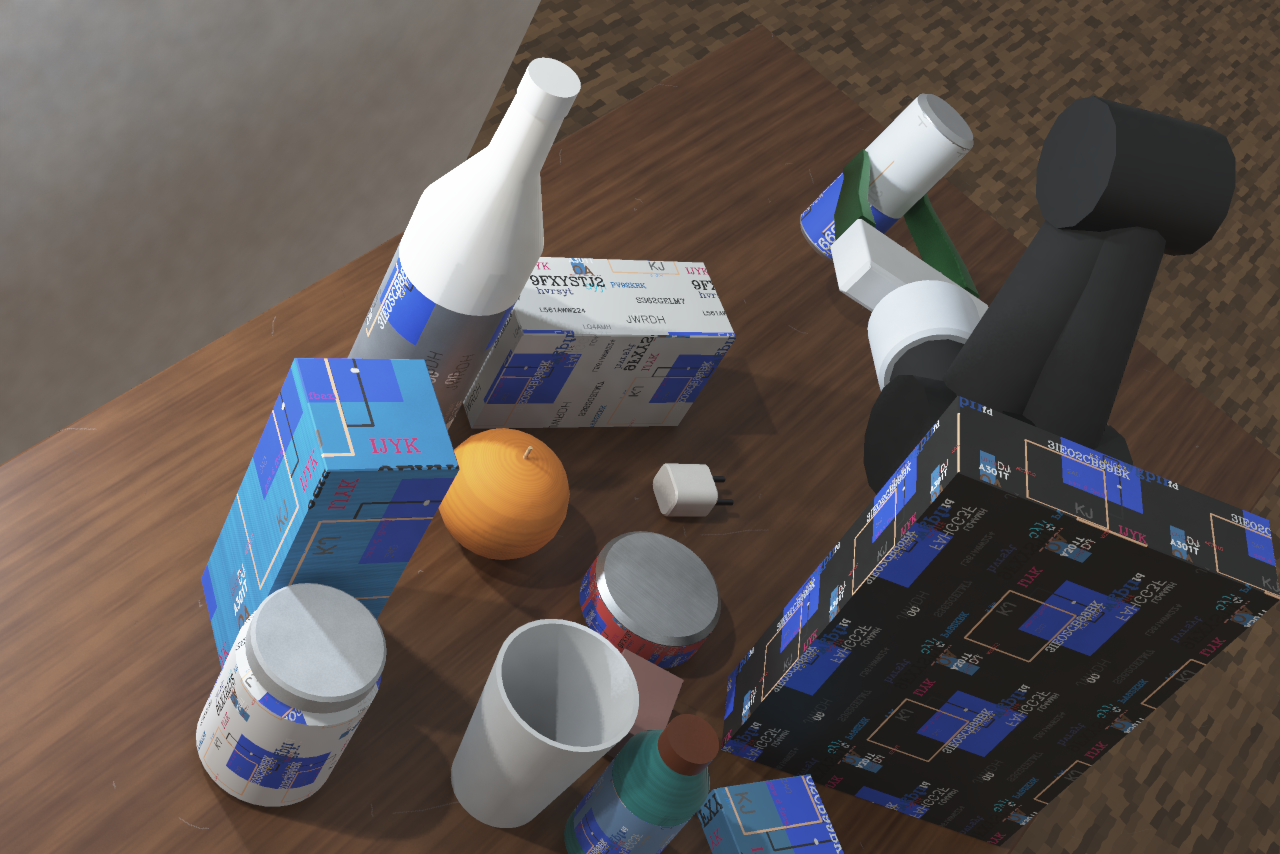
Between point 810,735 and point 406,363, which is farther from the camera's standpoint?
point 810,735

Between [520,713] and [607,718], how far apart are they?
2.55 inches

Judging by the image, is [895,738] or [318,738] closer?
[318,738]

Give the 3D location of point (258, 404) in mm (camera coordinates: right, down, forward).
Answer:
(-237, -14, 1204)

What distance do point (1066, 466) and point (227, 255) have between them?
0.90 metres

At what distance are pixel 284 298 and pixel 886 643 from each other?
3.101ft

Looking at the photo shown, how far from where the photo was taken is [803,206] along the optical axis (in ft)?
5.11

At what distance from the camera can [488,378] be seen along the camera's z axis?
4.064 ft

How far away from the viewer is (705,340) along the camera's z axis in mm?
1266

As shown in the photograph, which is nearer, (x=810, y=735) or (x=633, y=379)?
(x=810, y=735)

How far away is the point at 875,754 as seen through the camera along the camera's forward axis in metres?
1.17

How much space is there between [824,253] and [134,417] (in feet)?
1.69

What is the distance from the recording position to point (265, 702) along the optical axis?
3.166ft

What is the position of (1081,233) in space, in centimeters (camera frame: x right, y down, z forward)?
(25.3, -11.1, 110.7)

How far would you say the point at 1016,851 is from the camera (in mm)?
2231

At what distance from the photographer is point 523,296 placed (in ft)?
3.99

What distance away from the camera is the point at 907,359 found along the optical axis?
1206mm
